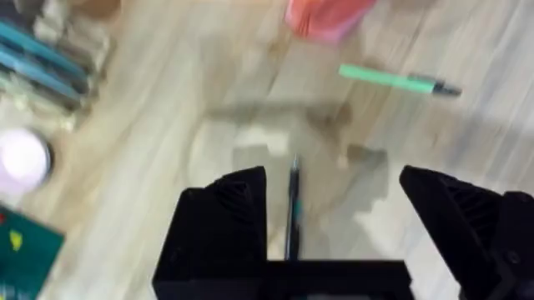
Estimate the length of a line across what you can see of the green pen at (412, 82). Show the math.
True size ≈ 14.9 cm
Opposite edges: (338, 71), (460, 90)
Apparent size = √((460 − 338)² + (90 − 71)²) = 123 px
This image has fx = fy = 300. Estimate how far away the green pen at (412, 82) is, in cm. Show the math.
Depth = focal length × true size ÷ apparent size = 300 × 14.9 ÷ 123 = 36.3 cm
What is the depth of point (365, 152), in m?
0.37
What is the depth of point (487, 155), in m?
0.37
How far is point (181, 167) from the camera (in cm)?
38.8
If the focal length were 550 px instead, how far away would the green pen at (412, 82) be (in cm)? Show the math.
Depth = focal length × true size ÷ apparent size = 550 × 14.9 ÷ 123 = 66.6 cm
